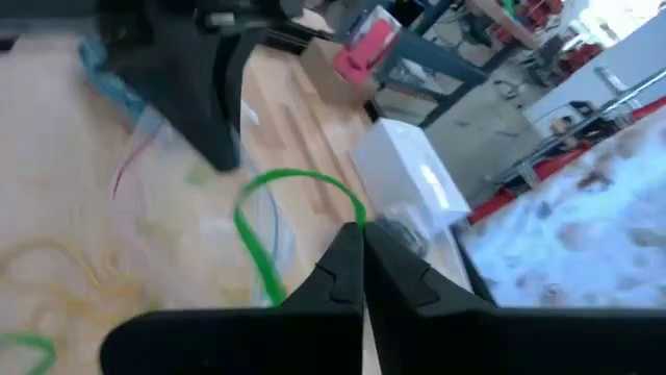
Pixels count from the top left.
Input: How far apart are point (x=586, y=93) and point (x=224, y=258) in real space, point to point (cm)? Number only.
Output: 483.8
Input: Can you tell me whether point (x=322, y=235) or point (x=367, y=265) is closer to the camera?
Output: point (x=367, y=265)
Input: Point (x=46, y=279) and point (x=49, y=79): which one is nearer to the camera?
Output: point (x=46, y=279)
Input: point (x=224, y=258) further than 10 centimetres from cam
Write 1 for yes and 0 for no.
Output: 1
